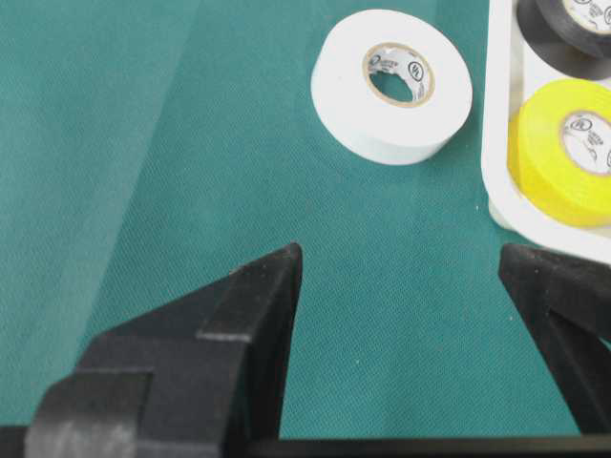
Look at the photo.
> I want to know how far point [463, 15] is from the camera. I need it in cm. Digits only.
34.4
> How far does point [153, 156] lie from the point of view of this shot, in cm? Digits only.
26.8
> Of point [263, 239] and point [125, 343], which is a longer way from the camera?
point [263, 239]
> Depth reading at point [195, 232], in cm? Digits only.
26.0
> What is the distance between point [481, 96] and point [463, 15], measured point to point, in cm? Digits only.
5.4
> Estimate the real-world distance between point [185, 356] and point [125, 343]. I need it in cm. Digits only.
0.9
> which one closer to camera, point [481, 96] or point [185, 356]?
point [185, 356]
